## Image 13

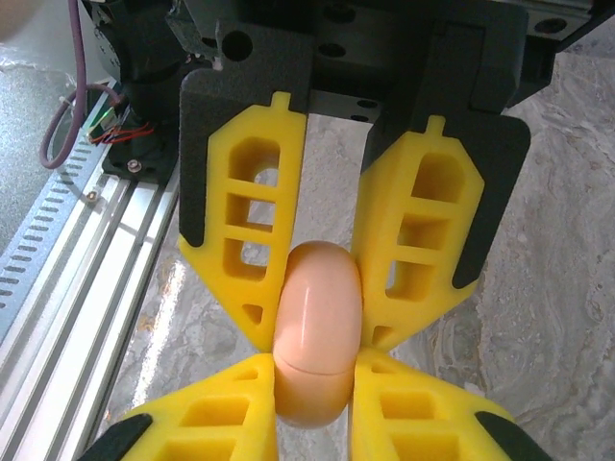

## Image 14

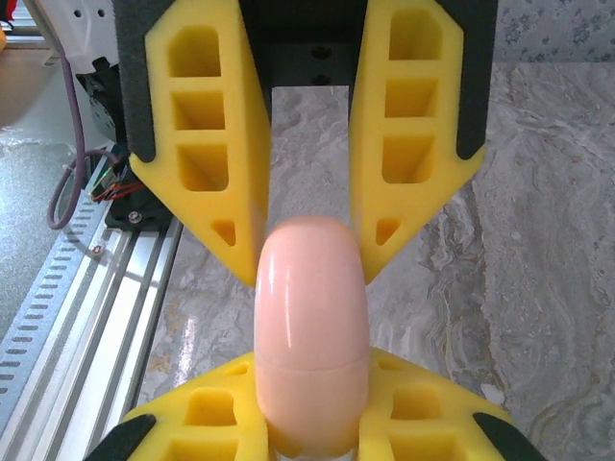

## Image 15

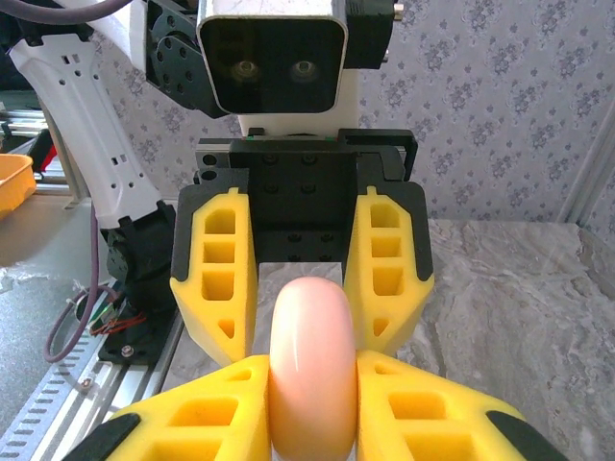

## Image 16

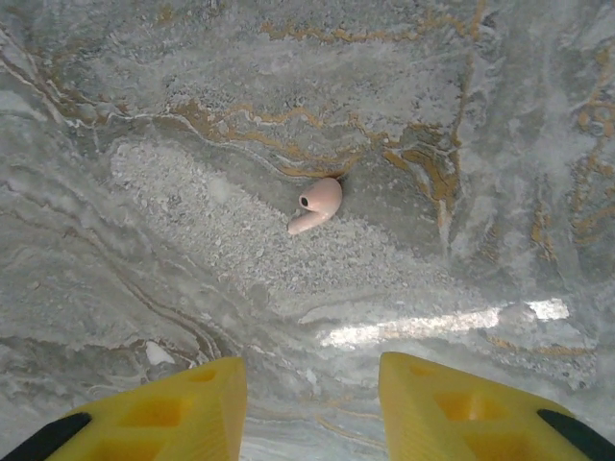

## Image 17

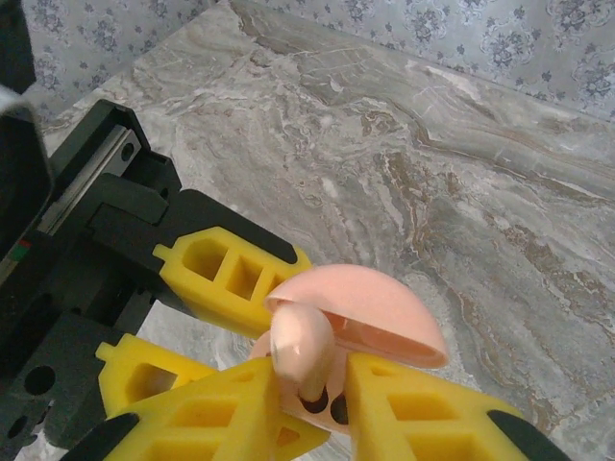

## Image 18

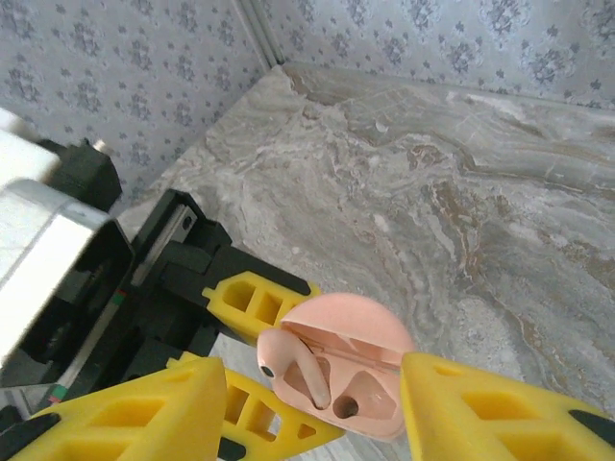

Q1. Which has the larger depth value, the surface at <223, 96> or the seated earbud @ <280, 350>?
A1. The surface at <223, 96>

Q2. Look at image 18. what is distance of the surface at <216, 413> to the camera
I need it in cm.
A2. 8.7 cm

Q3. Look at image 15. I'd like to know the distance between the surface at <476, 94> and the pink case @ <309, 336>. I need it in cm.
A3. 69.5 cm

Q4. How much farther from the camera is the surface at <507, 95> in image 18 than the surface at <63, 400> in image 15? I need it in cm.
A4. 10.1 cm

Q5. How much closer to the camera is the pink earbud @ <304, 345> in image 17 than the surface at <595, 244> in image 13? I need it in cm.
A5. 31.9 cm

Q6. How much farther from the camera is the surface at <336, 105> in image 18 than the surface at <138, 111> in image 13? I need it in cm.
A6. 23.1 cm

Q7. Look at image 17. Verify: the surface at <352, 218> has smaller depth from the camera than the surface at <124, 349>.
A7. No

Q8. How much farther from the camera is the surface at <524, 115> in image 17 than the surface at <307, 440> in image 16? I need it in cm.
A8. 24.1 cm

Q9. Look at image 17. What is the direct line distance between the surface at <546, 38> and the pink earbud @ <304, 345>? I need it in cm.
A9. 48.2 cm

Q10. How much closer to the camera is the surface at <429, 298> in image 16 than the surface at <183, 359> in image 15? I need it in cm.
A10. 29.8 cm

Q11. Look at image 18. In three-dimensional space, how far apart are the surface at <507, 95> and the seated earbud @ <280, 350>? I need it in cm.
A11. 52.4 cm

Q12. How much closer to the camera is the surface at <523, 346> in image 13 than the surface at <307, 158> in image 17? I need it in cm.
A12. 12.5 cm

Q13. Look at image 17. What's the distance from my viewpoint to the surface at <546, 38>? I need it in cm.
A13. 40.9 cm

